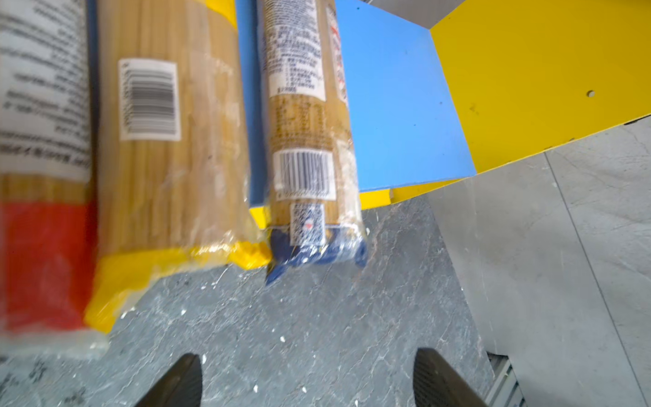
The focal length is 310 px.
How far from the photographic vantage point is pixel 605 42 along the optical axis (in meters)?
0.304

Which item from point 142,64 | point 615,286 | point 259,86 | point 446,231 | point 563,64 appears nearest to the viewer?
point 142,64

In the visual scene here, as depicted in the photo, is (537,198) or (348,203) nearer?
(348,203)

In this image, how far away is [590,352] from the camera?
0.521 meters

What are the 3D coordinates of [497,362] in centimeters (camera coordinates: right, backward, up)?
(32.9, -61.7, -28.5)

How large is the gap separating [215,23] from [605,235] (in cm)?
57.5

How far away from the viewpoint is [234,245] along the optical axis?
5.97 inches

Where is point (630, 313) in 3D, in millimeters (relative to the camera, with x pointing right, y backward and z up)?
(441, -474, -150)

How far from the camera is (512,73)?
365mm

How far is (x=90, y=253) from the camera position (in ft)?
0.414

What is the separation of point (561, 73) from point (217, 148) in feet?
1.191

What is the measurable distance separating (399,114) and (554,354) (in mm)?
516

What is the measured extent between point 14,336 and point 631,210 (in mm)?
633

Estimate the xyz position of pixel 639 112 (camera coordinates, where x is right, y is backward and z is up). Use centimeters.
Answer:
(28.5, -29.3, 7.8)

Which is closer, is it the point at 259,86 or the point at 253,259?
the point at 253,259

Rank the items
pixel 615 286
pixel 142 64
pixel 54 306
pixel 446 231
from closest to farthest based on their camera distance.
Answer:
pixel 54 306 → pixel 142 64 → pixel 615 286 → pixel 446 231

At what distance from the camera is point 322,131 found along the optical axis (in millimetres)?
206

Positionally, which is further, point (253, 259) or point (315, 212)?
point (315, 212)

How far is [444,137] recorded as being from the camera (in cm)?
37.7

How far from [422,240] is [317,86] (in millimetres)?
398

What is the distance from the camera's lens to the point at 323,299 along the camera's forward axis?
0.385 metres

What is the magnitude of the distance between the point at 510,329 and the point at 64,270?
2.264ft

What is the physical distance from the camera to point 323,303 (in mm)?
384
